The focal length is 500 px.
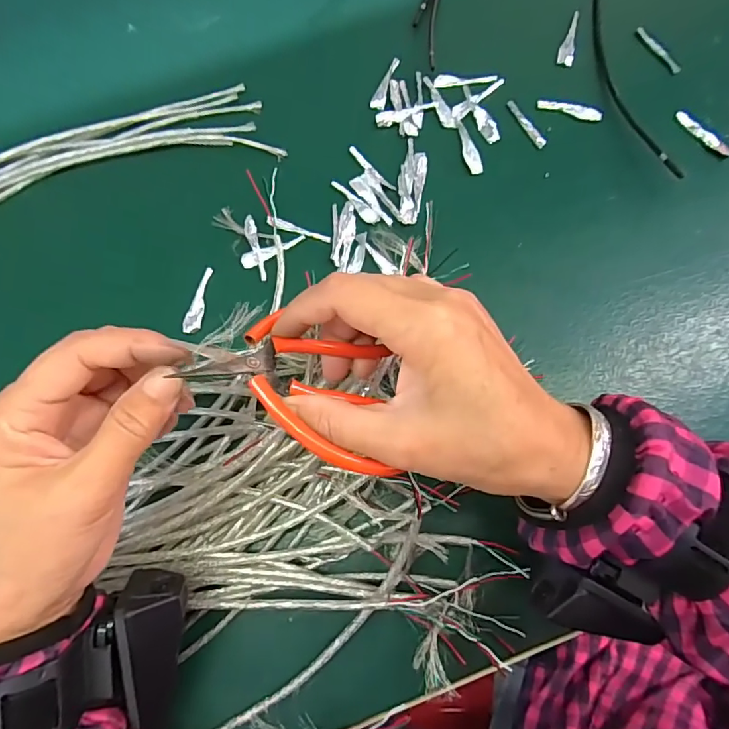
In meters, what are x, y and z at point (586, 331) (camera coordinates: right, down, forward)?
(0.142, -0.021, 0.321)

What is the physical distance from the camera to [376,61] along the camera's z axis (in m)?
0.375

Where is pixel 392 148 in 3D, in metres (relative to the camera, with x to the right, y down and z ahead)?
(0.020, -0.155, 0.357)

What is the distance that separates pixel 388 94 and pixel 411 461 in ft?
0.966

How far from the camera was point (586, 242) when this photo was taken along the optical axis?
1.105 ft

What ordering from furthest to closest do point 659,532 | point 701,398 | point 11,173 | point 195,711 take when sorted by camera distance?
point 11,173 → point 701,398 → point 195,711 → point 659,532

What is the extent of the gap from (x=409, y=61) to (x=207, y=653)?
1.374ft

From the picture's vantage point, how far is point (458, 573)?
0.282m

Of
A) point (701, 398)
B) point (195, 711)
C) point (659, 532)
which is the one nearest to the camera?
point (659, 532)

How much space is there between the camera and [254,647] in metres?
0.281

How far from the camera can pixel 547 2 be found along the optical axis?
0.384 metres

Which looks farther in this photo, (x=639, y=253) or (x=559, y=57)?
(x=559, y=57)

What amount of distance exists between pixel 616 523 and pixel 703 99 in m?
0.338

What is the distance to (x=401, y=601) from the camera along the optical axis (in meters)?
0.255

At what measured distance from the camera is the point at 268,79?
0.377 metres

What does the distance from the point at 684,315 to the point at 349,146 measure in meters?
0.253

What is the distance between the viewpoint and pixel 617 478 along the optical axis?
0.199 meters

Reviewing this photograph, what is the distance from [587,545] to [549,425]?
5.1cm

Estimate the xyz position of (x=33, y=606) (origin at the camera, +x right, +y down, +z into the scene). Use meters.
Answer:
(-0.127, 0.093, 0.192)

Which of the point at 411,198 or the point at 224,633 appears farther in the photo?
the point at 411,198

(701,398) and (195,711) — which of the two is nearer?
(195,711)

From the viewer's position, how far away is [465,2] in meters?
0.384

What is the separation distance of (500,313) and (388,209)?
0.105 metres
